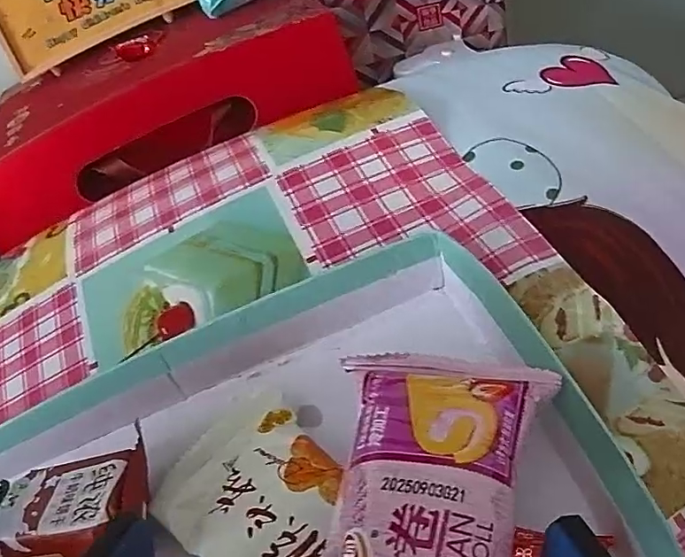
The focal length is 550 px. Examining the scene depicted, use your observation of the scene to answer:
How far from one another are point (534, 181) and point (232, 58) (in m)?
0.264

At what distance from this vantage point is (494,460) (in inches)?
4.79

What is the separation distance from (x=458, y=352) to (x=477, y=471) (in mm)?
88

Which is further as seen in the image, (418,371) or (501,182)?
(501,182)

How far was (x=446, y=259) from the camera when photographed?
8.44 inches

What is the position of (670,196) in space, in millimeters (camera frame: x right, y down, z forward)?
(163, -47, 237)

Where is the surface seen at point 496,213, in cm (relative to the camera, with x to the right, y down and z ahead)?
(7.3, -3.2, 25.2)

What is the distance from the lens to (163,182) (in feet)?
1.064

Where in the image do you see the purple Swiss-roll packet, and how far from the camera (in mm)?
(421,539), 107 mm

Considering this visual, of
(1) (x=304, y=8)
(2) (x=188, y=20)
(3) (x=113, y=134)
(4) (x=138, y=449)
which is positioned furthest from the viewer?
(2) (x=188, y=20)

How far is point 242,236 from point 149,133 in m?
0.191

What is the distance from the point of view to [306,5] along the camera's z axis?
1.430ft

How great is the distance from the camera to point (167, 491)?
0.574 ft

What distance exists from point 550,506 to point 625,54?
0.930m

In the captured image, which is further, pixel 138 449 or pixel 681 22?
pixel 681 22

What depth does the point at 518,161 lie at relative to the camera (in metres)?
0.273

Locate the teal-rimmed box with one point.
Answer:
[243,319]

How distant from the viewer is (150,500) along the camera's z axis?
188mm

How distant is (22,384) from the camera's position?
9.84 inches
